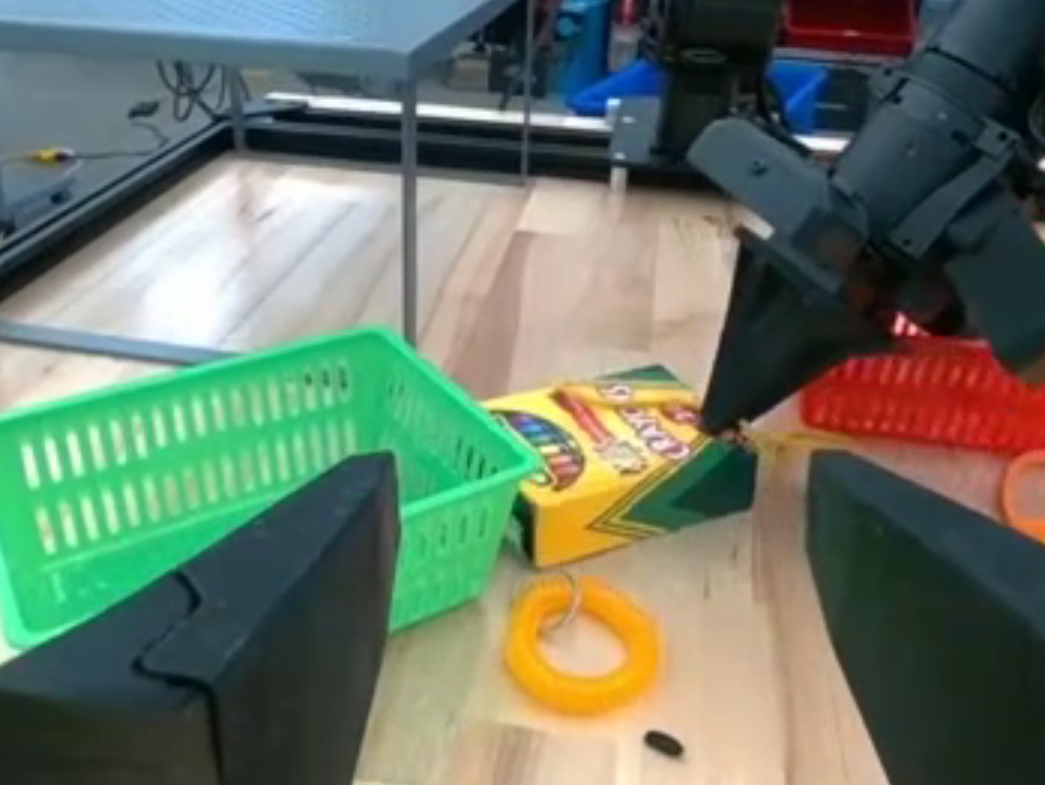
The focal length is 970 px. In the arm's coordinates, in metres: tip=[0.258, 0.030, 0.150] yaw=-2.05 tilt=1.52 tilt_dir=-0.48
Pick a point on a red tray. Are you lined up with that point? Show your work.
Red tray: at (926, 393)
Spot straight below the gripper: below the image
Error right in the image ~ 0.165 m
Error up in the image ~ 0.277 m
Image right, in the arm's axes = (cos(yaw), sin(yaw)) = (cos(-2.05), sin(-2.05)) = (-0.461, -0.887)
Image up, in the arm's axes = (-sin(yaw), cos(yaw)) = (0.887, -0.461)
Move = error right * image right + error up * image up = 0.165 * (-0.461, -0.887) + 0.277 * (0.887, -0.461) = (0.170, -0.274) m
Goal = tip + move = (0.258, 0.030) + (0.170, -0.274) = (0.428, -0.244) m
Distance to move = sqrt(0.170**2 + (-0.274)**2) = 0.322 m
Lined up (within 0.02 m)? 0.322 >= 0.02, so no
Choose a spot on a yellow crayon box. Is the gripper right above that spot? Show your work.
Yellow crayon box: at (636, 477)
Spot straight below the gripper: below the image
Error right in the image ~ 0.033 m
Error up in the image ~ 0.207 m
Image right, in the arm's axes = (cos(yaw), sin(yaw)) = (cos(-2.05), sin(-2.05)) = (-0.461, -0.887)
Image up, in the arm's axes = (-sin(yaw), cos(yaw)) = (0.887, -0.461)
Move = error right * image right + error up * image up = 0.033 * (-0.461, -0.887) + 0.207 * (0.887, -0.461) = (0.168, -0.125) m
Goal = tip + move = (0.258, 0.030) + (0.168, -0.125) = (0.426, -0.095) m
Distance to move = sqrt(0.168**2 + (-0.125)**2) = 0.209 m
Lined up (within 0.02 m)? 0.209 >= 0.02, so no
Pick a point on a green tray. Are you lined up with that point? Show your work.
Green tray: at (115, 474)
Spot straight below the gripper: below the image
Error right in the image ~ -0.147 m
Error up in the image ~ 0.193 m
Image right, in the arm's axes = (cos(yaw), sin(yaw)) = (cos(-2.05), sin(-2.05)) = (-0.461, -0.887)
Image up, in the arm's axes = (-sin(yaw), cos(yaw)) = (0.887, -0.461)
Move = error right * image right + error up * image up = -0.147 * (-0.461, -0.887) + 0.193 * (0.887, -0.461) = (0.239, 0.041) m
Goal = tip + move = (0.258, 0.030) + (0.239, 0.041) = (0.497, 0.071) m
Distance to move = sqrt(0.239**2 + 0.041**2) = 0.242 m
Lined up (within 0.02 m)? 0.242 >= 0.02, so no
